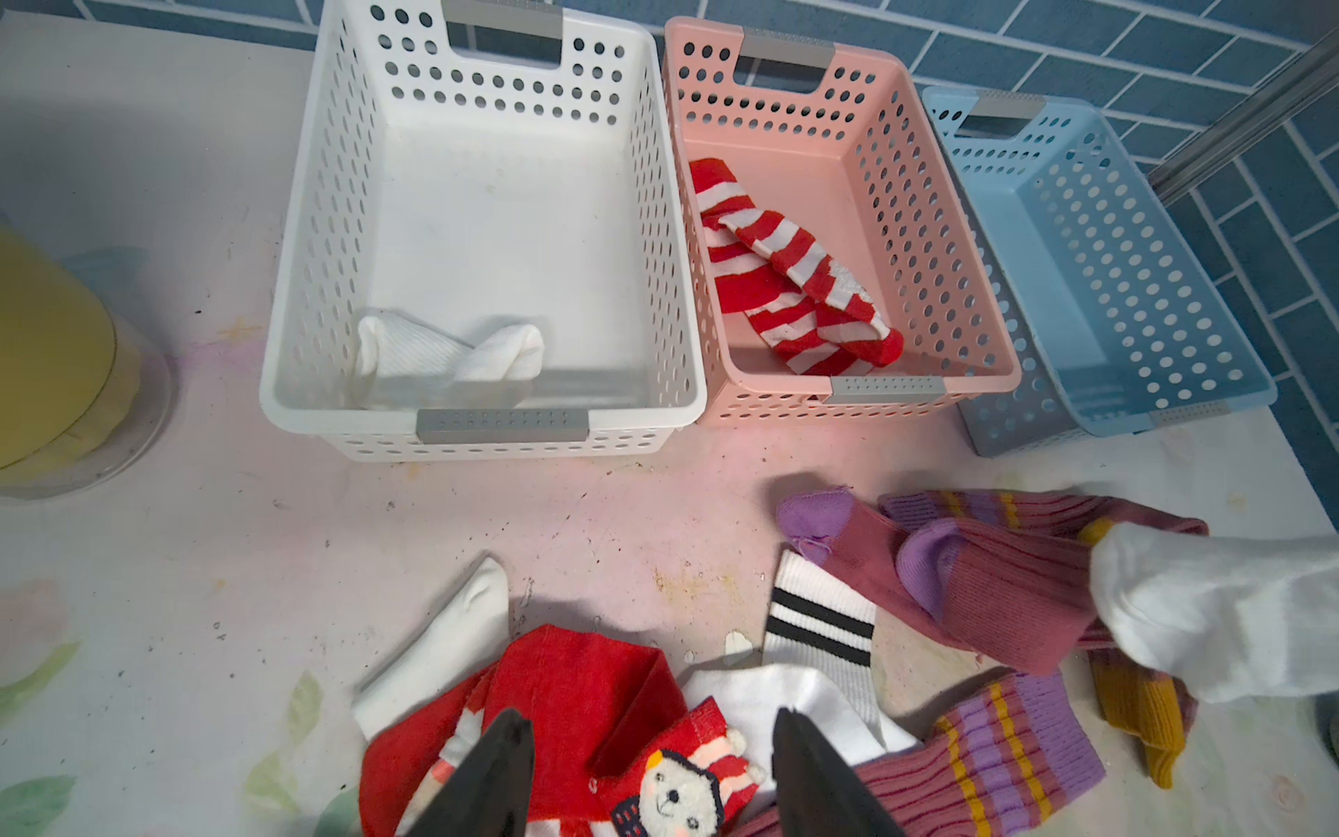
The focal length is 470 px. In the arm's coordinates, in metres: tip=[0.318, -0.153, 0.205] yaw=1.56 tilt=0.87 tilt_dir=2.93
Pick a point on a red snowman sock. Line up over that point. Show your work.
Red snowman sock: pixel (579, 674)
Where the gripper would land: (581, 672)
Gap right in the image ≈ -0.001 m
Gap up in the image ≈ 0.000 m
Image right, in the arm's axes = (cos(yaw), sin(yaw)) = (cos(1.56), sin(1.56)) = (0.011, 1.000)
Image up, in the arm's axes = (-sin(yaw), cos(yaw)) = (-1.000, 0.011)
Move = gap right × image right + gap up × image up = -0.001 × (0.011, 1.000) + 0.000 × (-1.000, 0.011) = (0.000, -0.001) m
Goal = tip + move = (0.318, -0.153) + (0.000, -0.001) = (0.318, -0.154) m
Distance to move = √(0.000² + (-0.001)²) = 0.001 m
Lined up before the move (within 0.02 m)? 0.001 < 0.02, so yes
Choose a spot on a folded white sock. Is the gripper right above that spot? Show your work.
Folded white sock: pixel (441, 354)
Where the gripper would land: (581, 672)
Gap right in the image ≈ -0.097 m
Gap up in the image ≈ 0.174 m
Image right, in the arm's axes = (cos(yaw), sin(yaw)) = (cos(1.56), sin(1.56)) = (0.011, 1.000)
Image up, in the arm's axes = (-sin(yaw), cos(yaw)) = (-1.000, 0.011)
Move = gap right × image right + gap up × image up = -0.097 × (0.011, 1.000) + 0.174 × (-1.000, 0.011) = (-0.175, -0.095) m
Goal = tip + move = (0.318, -0.153) + (-0.175, -0.095) = (0.143, -0.248) m
Distance to move = √((-0.175)² + (-0.095)²) = 0.199 m
Lined up (within 0.02 m)? 0.199 ≥ 0.02, so no
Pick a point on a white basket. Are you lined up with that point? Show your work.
White basket: pixel (290, 289)
Where the gripper would land: (581, 672)
Gap right in the image ≈ -0.153 m
Gap up in the image ≈ 0.163 m
Image right, in the arm's axes = (cos(yaw), sin(yaw)) = (cos(1.56), sin(1.56)) = (0.011, 1.000)
Image up, in the arm's axes = (-sin(yaw), cos(yaw)) = (-1.000, 0.011)
Move = gap right × image right + gap up × image up = -0.153 × (0.011, 1.000) + 0.163 × (-1.000, 0.011) = (-0.165, -0.151) m
Goal = tip + move = (0.318, -0.153) + (-0.165, -0.151) = (0.153, -0.304) m
Distance to move = √((-0.165)² + (-0.151)²) = 0.224 m
Lined up (within 0.02 m)? 0.224 ≥ 0.02, so no
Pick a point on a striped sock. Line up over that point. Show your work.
Striped sock: pixel (783, 268)
Where the gripper would land: (581, 672)
Gap right in the image ≈ 0.125 m
Gap up in the image ≈ 0.243 m
Image right, in the arm's axes = (cos(yaw), sin(yaw)) = (cos(1.56), sin(1.56)) = (0.011, 1.000)
Image up, in the arm's axes = (-sin(yaw), cos(yaw)) = (-1.000, 0.011)
Move = gap right × image right + gap up × image up = 0.125 × (0.011, 1.000) + 0.243 × (-1.000, 0.011) = (-0.242, 0.128) m
Goal = tip + move = (0.318, -0.153) + (-0.242, 0.128) = (0.076, -0.025) m
Distance to move = √((-0.242)² + 0.128²) = 0.274 m
Lined up before the move (within 0.02 m)? 0.274 ≥ 0.02, so no
